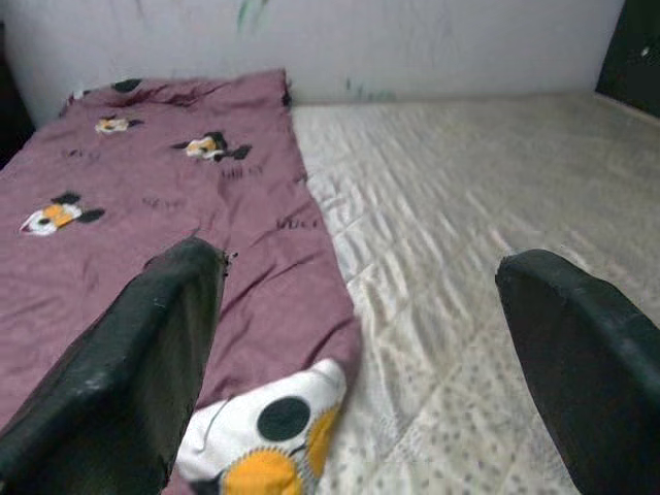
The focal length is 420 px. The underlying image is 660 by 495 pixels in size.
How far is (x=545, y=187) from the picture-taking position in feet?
2.973

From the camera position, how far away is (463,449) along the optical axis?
0.436 metres

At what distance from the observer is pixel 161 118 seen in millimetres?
1182

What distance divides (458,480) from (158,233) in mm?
595

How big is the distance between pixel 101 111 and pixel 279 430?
44.81 inches

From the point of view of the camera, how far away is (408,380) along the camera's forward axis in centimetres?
50.5

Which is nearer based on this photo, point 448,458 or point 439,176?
point 448,458

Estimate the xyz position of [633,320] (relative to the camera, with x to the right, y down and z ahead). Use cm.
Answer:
(4.8, 1.2, 6.6)

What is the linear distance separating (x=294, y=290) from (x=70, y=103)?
3.515 feet

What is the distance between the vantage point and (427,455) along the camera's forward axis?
431 mm

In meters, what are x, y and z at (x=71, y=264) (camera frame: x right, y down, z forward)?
(-0.414, 0.031, 0.672)

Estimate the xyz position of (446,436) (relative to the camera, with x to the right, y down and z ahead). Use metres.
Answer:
(0.123, 0.204, 0.446)

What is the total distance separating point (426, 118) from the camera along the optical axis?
1.262 m

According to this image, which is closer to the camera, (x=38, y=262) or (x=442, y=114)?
(x=38, y=262)

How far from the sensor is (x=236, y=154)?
1.004 metres

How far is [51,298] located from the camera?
61.0 centimetres

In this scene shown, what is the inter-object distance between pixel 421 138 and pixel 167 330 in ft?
3.727

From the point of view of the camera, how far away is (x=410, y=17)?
1276mm

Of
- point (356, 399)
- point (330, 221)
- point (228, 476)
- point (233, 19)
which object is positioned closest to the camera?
point (228, 476)

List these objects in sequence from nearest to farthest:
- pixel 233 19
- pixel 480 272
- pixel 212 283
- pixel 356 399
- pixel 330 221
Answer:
pixel 212 283 → pixel 356 399 → pixel 480 272 → pixel 330 221 → pixel 233 19

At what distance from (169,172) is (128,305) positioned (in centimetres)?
92.2

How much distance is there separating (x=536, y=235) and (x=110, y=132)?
103.9 cm

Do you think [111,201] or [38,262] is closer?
[38,262]
